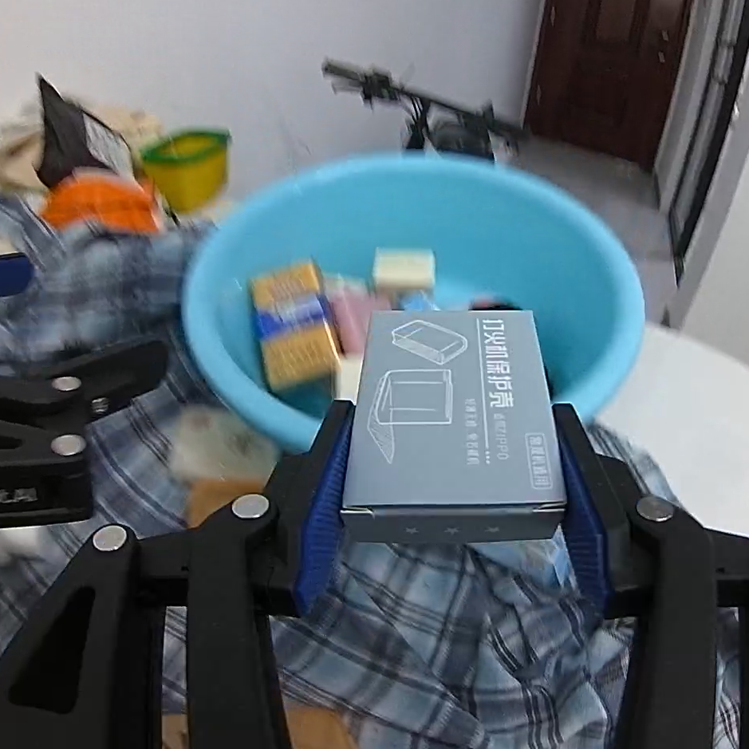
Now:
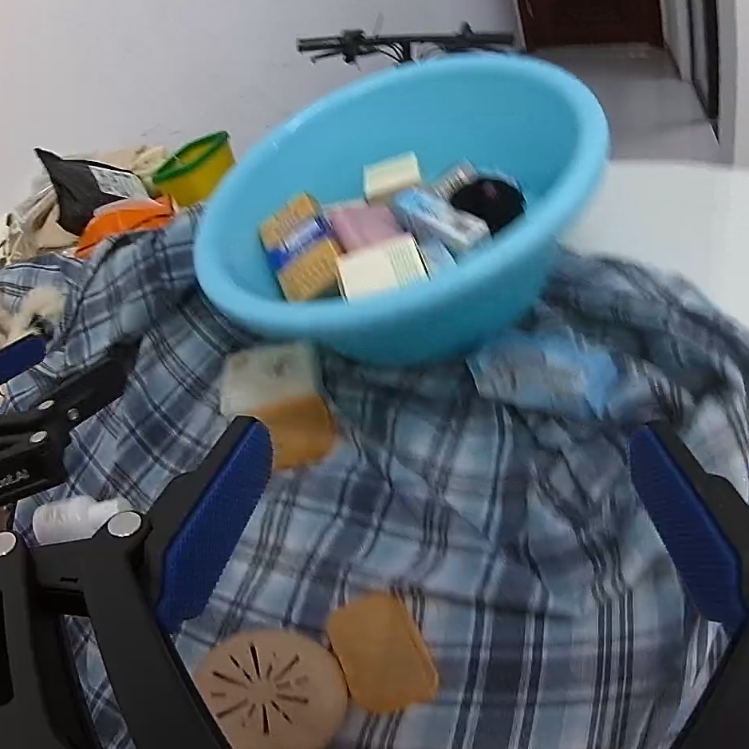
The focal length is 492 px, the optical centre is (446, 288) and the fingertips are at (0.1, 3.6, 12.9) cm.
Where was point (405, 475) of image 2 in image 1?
[359, 596]
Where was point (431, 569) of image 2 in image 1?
[376, 695]
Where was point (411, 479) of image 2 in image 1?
[364, 601]
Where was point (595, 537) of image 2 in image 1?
[536, 694]
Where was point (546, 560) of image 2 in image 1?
[487, 706]
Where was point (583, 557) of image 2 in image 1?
[522, 710]
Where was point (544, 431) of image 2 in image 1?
[502, 585]
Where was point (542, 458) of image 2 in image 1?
[494, 608]
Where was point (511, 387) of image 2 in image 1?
[482, 538]
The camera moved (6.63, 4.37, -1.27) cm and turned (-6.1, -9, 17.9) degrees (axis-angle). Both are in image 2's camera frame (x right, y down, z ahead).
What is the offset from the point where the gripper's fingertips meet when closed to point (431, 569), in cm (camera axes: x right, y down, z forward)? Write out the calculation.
In image 1: (376, 695)
Lens distortion: too large to triangulate
Depth ≈ 22.6 cm
Right of the camera ≈ -0.8 cm
Down from the camera ≈ 14.6 cm
Offset = (right, down, depth) - fingertips = (-0.8, 14.6, 22.6) - (0.1, 3.6, 12.9) = (-0.9, 11.0, 9.7) cm
Between the fingers? no
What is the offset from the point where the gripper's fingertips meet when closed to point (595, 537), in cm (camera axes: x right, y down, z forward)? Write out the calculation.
In image 1: (536, 694)
Lens distortion: too large to triangulate
Depth ≈ 20.1 cm
Right of the camera ≈ 7.0 cm
Down from the camera ≈ 11.6 cm
Offset = (right, down, depth) - fingertips = (7.0, 11.6, 20.1) - (0.1, 3.6, 12.9) = (6.9, 8.0, 7.2) cm
Between the fingers? no
